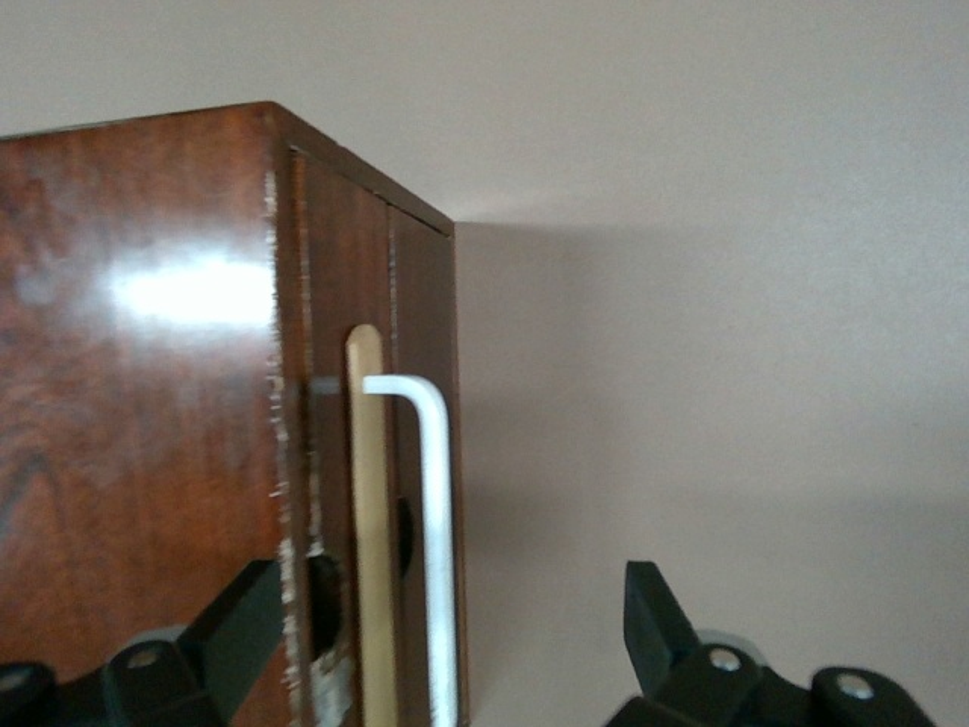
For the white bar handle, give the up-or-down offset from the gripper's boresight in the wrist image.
up: 1.9 inches
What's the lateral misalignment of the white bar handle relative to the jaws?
left: 0.7 inches
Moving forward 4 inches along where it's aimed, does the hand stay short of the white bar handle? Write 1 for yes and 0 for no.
0
